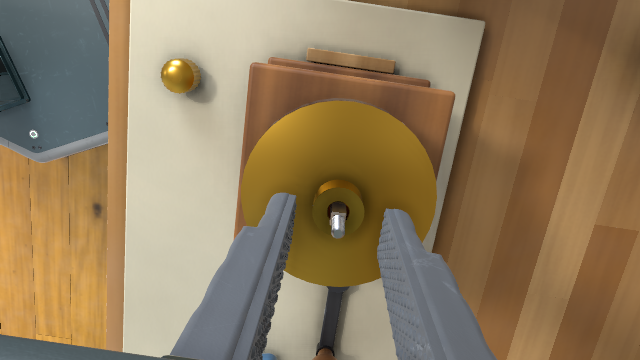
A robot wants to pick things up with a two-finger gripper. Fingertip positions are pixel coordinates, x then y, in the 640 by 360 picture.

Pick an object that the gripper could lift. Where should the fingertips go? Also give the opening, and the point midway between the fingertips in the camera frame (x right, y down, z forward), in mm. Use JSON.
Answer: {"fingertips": [[177, 44], [191, 105]], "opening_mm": 49, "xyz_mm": [-110, -85, 359]}

